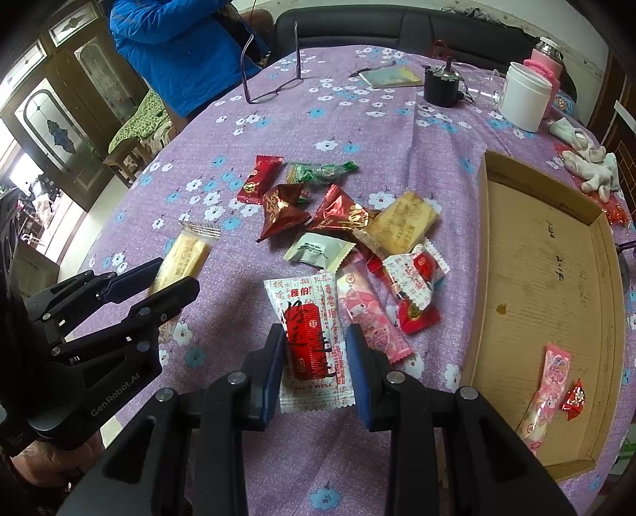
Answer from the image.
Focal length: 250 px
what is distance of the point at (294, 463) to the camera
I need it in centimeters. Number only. 14.2
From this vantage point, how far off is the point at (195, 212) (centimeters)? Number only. 27.1
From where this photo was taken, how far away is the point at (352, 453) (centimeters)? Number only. 14.0
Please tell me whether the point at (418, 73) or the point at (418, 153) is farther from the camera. point at (418, 73)
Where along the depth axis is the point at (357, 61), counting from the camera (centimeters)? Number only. 41.0
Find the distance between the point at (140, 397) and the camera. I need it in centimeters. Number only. 17.5
